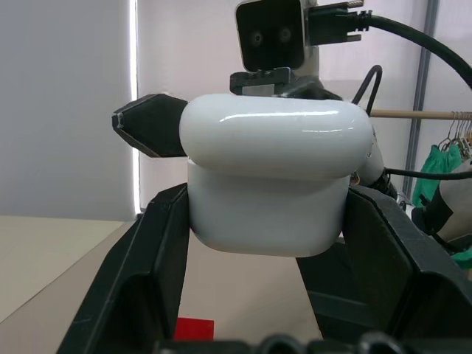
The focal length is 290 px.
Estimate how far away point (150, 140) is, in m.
0.125
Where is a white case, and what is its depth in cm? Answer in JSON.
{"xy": [273, 181], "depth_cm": 8.7}
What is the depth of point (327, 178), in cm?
8.0
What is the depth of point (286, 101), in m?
0.079
